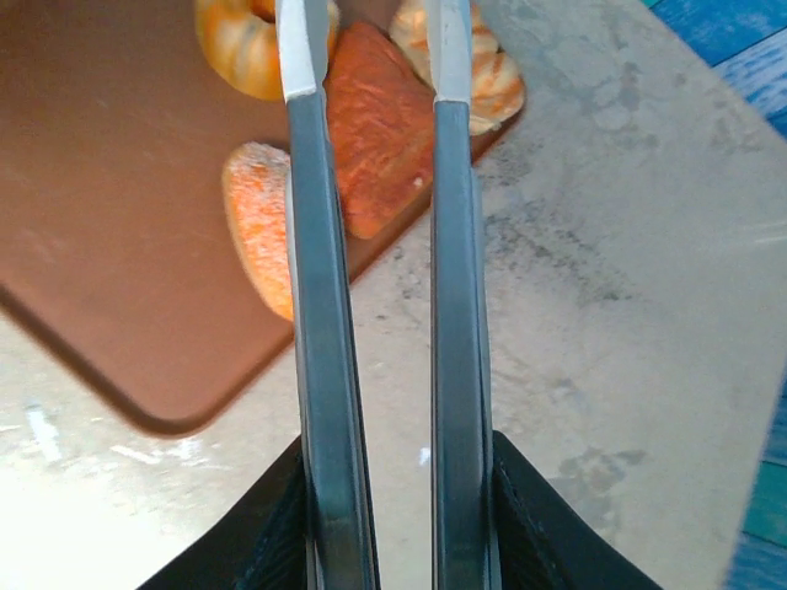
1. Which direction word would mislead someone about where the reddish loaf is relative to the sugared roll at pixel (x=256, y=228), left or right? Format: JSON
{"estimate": "left"}
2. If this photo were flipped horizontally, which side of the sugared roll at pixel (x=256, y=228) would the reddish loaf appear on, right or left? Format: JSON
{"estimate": "left"}
